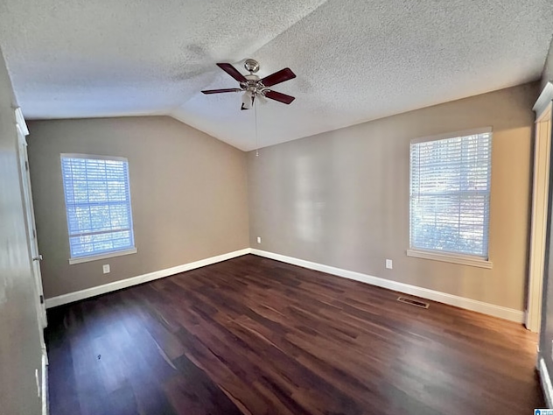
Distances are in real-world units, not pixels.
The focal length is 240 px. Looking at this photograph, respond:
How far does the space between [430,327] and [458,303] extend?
27.1 inches

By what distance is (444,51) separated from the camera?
1973 millimetres

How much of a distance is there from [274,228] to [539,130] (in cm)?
399

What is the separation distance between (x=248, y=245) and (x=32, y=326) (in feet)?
13.8

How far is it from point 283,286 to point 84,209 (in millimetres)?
3130

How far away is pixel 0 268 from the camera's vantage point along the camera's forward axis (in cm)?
95

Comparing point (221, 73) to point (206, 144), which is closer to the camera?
point (221, 73)

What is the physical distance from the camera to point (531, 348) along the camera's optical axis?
2120 mm

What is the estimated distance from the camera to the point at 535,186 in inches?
90.7

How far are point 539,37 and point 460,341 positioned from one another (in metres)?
2.57

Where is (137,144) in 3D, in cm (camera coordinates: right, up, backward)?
(-227, 103, -391)

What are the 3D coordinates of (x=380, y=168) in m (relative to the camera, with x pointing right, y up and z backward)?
(1.49, 0.56, -3.44)

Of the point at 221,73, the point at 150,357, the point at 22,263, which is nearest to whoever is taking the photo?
the point at 22,263

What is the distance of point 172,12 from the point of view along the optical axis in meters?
1.50

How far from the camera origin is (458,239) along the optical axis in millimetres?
2866

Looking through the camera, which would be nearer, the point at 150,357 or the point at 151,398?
the point at 151,398

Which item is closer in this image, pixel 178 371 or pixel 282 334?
pixel 178 371

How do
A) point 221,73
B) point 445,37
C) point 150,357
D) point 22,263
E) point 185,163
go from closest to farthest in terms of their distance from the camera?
point 22,263 → point 445,37 → point 150,357 → point 221,73 → point 185,163

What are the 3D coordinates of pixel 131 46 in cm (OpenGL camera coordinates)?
(-106, 118, -175)

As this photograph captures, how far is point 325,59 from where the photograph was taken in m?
2.25

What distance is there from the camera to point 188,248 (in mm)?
4582

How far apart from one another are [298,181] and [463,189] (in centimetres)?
249

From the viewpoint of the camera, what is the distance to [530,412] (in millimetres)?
1546
